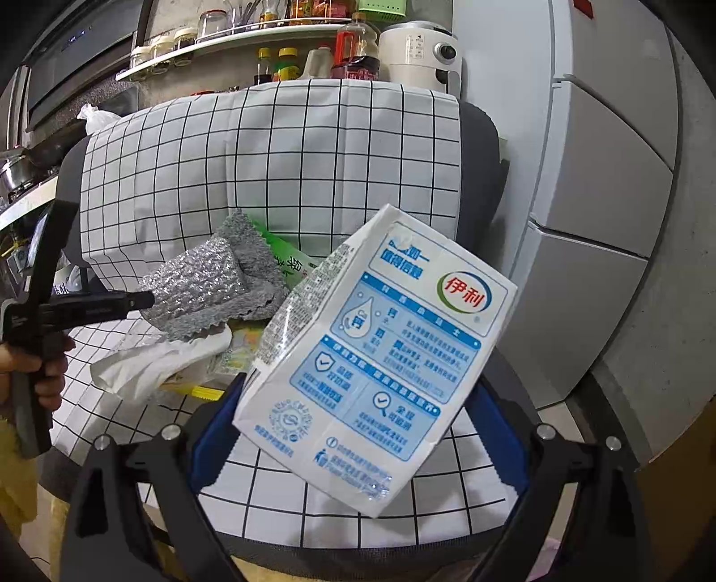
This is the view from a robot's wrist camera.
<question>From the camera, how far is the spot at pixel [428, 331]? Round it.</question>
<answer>0.09 meters.</answer>
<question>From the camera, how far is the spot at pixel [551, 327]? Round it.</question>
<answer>0.49 meters.</answer>
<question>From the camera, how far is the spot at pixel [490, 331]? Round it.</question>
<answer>0.09 meters.</answer>
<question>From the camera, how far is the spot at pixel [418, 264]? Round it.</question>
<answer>0.10 meters.</answer>
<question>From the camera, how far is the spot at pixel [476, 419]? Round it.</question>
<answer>0.10 meters.</answer>
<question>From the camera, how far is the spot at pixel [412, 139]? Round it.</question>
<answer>0.34 meters.</answer>
